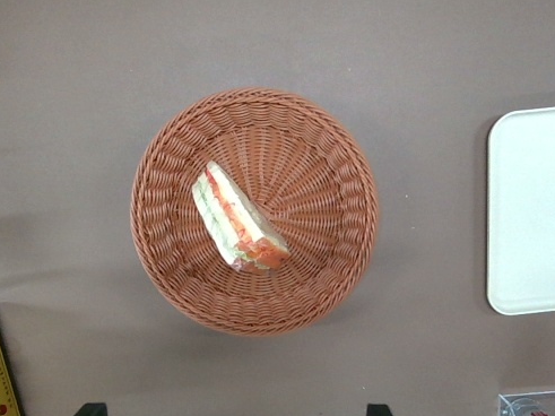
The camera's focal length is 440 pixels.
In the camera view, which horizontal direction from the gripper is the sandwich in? Left
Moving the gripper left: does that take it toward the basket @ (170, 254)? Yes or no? Yes
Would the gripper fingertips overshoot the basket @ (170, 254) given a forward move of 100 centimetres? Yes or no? Yes
